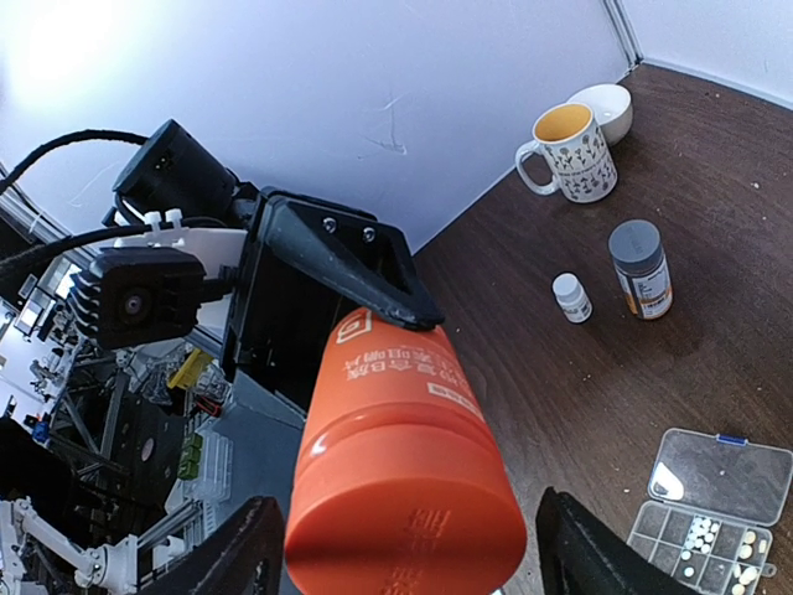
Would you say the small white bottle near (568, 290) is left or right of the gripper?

That's right.

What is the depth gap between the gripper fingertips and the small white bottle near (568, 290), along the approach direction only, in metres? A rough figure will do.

Roughly 0.33 metres.

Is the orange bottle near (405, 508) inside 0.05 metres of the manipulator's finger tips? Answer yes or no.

yes

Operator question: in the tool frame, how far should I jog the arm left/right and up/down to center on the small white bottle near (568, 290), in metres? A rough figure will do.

Go 0.17 metres to the right and 0.08 metres down.

